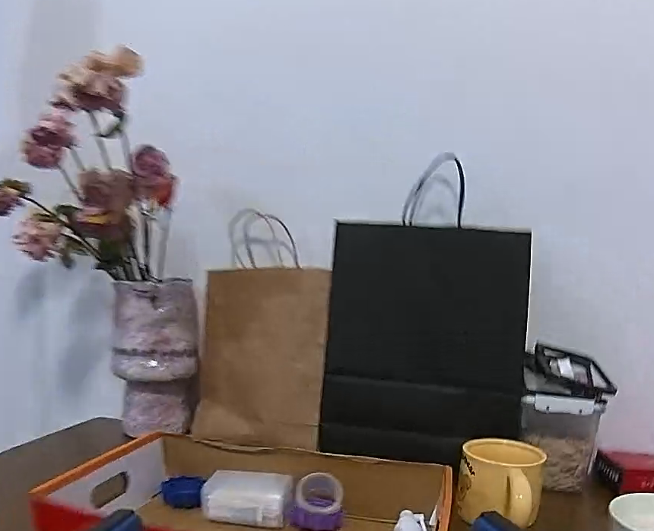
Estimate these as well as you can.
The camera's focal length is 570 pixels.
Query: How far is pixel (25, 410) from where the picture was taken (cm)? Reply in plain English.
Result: It's 100.1 cm away.
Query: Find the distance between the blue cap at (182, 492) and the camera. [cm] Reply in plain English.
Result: 54.8 cm.
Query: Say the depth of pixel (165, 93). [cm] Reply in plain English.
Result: Maybe 92.5 cm.
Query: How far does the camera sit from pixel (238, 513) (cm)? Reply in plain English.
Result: It's about 50.7 cm away.
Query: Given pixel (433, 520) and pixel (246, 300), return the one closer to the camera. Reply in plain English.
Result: Going with pixel (433, 520).
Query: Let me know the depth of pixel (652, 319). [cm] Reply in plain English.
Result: Somewhere near 70.7 cm.
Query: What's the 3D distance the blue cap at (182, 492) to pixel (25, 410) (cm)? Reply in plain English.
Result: Around 64.5 cm.
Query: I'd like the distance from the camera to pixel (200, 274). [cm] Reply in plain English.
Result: That's 89.2 cm.
